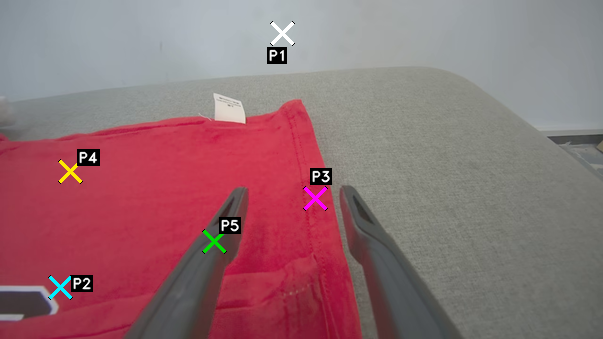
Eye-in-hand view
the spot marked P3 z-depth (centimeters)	14
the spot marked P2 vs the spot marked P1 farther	spot marked P1
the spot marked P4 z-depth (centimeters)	16
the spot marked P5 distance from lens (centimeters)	7
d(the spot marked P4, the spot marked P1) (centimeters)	44
